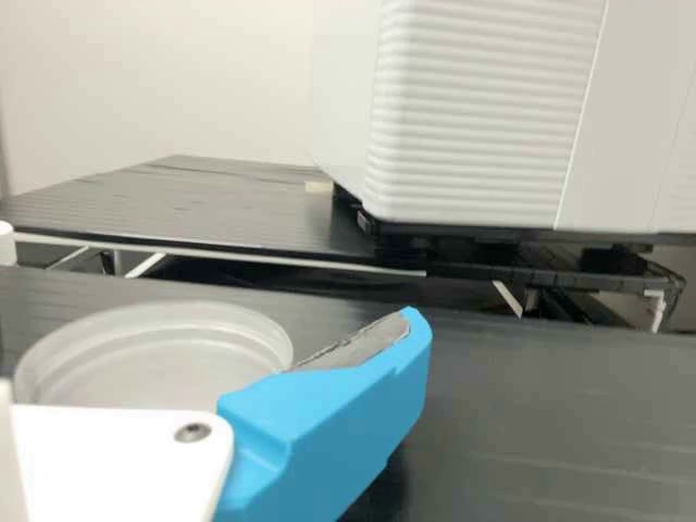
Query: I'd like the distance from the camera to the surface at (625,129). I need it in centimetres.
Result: 31.0
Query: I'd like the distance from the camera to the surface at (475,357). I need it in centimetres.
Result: 22.9
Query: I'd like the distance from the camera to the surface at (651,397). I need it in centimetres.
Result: 20.7
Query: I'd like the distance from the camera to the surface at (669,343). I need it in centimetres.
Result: 26.1
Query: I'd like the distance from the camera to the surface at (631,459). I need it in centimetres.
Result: 16.7
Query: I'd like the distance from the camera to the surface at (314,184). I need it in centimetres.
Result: 68.3
